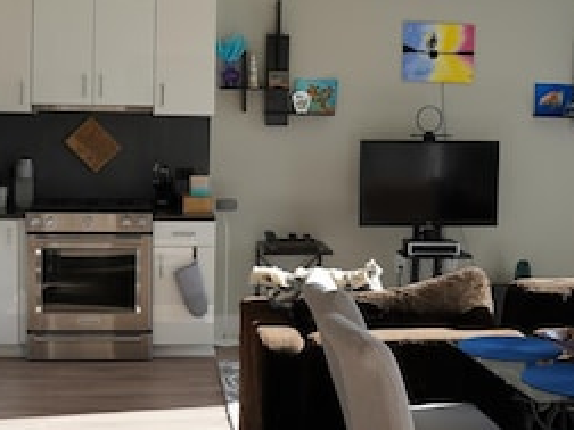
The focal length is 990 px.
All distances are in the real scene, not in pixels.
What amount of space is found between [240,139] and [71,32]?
138 cm

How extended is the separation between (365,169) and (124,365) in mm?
2077

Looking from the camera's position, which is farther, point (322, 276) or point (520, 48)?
point (520, 48)

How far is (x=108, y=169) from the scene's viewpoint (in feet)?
22.7

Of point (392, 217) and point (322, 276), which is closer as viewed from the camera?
point (322, 276)

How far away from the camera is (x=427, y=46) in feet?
23.0

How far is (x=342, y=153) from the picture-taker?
7044 mm

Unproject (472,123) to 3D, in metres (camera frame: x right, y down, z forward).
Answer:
(1.35, -0.66, 7.13)

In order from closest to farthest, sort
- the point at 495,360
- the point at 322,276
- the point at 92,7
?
the point at 495,360 < the point at 322,276 < the point at 92,7

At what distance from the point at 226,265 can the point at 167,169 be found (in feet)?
2.59

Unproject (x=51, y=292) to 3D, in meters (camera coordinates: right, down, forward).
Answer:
(-1.50, 0.49, 6.35)

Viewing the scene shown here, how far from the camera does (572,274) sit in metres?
7.33

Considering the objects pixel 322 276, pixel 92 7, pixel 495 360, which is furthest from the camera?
pixel 92 7

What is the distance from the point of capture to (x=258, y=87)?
684 centimetres

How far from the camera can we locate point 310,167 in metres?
7.03

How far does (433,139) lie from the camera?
22.6 feet

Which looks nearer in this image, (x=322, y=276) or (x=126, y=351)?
(x=322, y=276)

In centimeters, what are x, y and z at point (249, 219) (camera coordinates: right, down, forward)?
(-27, 3, 703)

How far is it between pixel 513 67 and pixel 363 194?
149 centimetres

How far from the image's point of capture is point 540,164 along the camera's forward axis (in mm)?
7247

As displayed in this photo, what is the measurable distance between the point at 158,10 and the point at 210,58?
46cm

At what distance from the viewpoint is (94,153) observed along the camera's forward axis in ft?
22.6

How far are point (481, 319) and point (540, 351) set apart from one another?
2.26 ft
